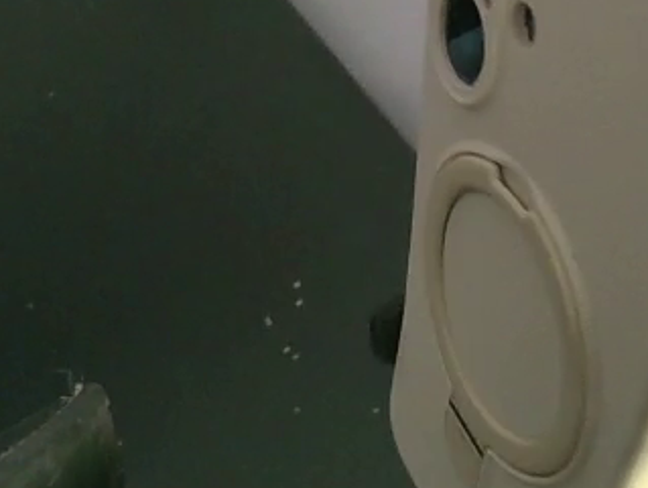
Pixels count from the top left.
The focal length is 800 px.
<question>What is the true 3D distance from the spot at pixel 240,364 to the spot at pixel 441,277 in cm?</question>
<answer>33.3</answer>
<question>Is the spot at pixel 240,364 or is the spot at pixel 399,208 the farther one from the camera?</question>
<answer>spot at pixel 399,208</answer>
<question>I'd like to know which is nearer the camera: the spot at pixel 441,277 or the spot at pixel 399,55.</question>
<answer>spot at pixel 441,277</answer>
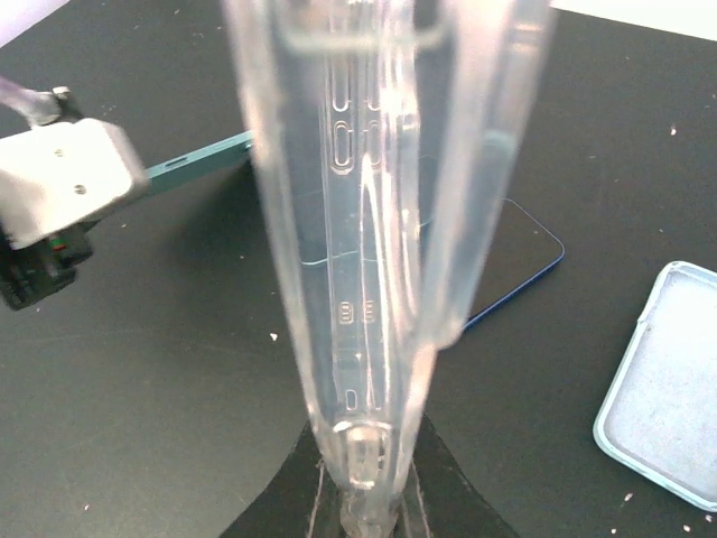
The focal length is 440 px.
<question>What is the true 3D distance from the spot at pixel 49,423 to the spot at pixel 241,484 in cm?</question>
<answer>15.6</answer>
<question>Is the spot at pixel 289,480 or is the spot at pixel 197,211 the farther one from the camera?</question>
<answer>spot at pixel 197,211</answer>
